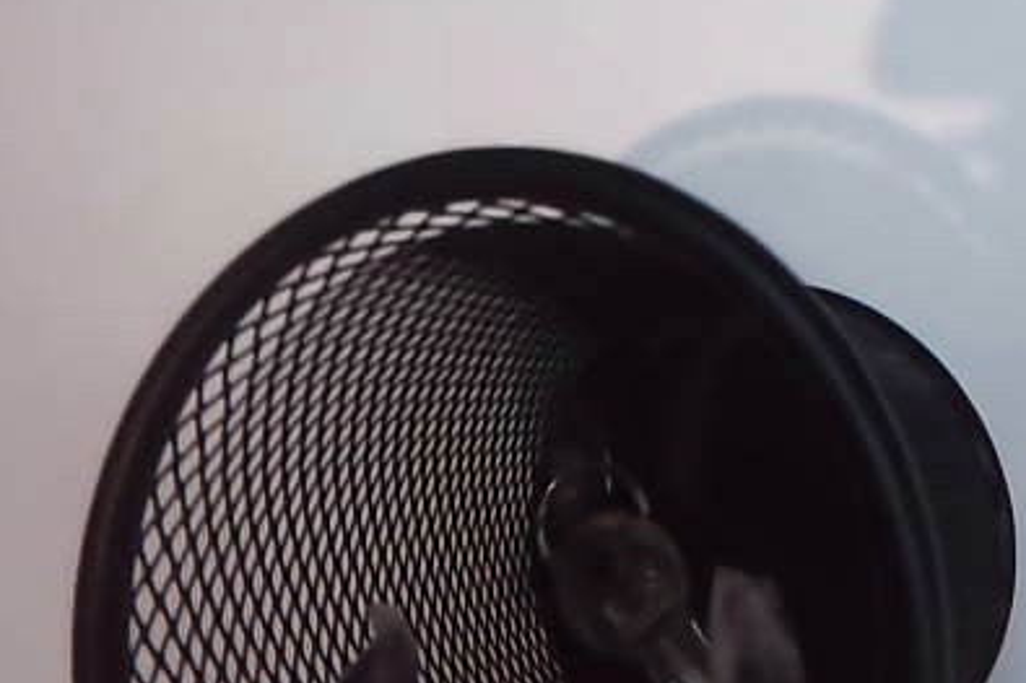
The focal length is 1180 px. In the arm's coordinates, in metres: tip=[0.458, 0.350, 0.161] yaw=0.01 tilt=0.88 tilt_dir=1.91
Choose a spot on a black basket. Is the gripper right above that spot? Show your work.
Black basket: at (409, 476)
Where the gripper would land: (841, 587)
Error right in the image ≈ -0.054 m
Error up in the image ≈ 0.015 m
Image right, in the arm's axes = (cos(yaw), sin(yaw)) = (cos(0.01), sin(0.01)) = (1.000, 0.010)
Image up, in the arm's axes = (-sin(yaw), cos(yaw)) = (-0.010, 1.000)
Move = error right × image right + error up × image up = -0.054 × (1.000, 0.010) + 0.015 × (-0.010, 1.000) = (-0.054, 0.014) m
New position = tip + move = (0.458, 0.350) + (-0.054, 0.014) = (0.404, 0.364) m
Length of the move = √((-0.054)² + 0.014²) = 0.056 m
Lined up (within 0.02 m)? 0.056 ≥ 0.02, so no
